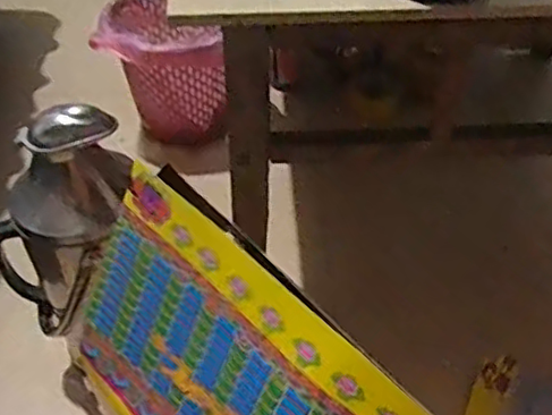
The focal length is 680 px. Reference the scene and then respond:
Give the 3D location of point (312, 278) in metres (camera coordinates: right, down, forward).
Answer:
(0.057, 0.110, 1.060)

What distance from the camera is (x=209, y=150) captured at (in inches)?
52.23

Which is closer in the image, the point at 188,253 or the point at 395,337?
the point at 188,253

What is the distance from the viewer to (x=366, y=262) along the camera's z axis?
3.196 feet

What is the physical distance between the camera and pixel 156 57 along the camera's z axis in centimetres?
116.5

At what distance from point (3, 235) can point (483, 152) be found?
58.8cm

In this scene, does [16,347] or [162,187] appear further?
[16,347]

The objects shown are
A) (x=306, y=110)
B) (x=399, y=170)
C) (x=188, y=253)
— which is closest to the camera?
(x=188, y=253)

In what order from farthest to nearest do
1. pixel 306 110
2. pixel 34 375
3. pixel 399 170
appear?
pixel 306 110 → pixel 34 375 → pixel 399 170

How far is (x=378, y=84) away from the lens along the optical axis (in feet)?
4.73

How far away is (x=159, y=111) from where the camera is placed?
1.26 metres

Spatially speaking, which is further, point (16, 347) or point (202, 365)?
point (16, 347)

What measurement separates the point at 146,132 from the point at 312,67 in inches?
14.23

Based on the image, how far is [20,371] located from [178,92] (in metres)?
0.53

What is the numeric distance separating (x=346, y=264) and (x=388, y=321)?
0.12 metres

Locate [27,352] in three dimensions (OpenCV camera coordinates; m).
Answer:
(-0.336, 0.199, 0.974)

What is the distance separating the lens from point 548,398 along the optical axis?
2.943 feet

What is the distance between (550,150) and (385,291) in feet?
1.03

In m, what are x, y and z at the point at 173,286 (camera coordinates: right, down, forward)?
(-0.050, 0.039, 0.347)

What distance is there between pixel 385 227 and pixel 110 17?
2.053 feet

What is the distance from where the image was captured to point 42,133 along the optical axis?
2.441 ft

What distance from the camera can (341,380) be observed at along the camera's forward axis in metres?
0.28

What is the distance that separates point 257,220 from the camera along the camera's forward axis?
91.6cm
